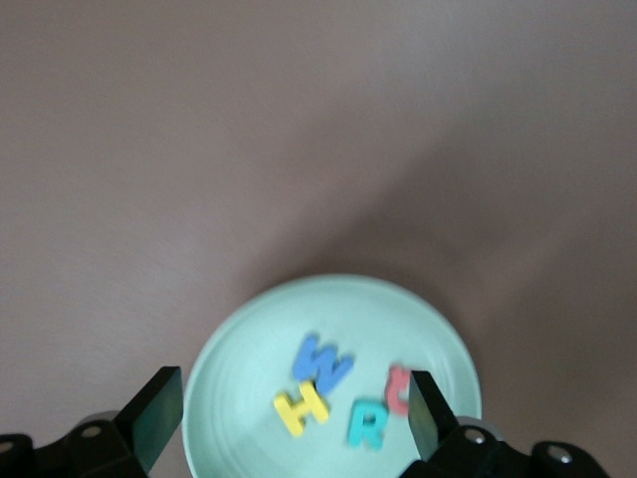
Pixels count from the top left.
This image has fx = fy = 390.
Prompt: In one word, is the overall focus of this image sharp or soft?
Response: Soft

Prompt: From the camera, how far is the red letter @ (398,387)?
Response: 27.0 cm.

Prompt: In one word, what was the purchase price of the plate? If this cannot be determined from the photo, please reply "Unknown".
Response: Unknown

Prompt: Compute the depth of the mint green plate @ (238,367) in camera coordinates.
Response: 26.4 cm.

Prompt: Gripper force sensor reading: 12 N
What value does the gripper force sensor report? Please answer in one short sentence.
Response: The gripper force sensor reports 12 N.

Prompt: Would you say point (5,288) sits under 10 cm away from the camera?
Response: No.

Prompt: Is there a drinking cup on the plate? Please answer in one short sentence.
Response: No, there is no drinking cup on the plate.

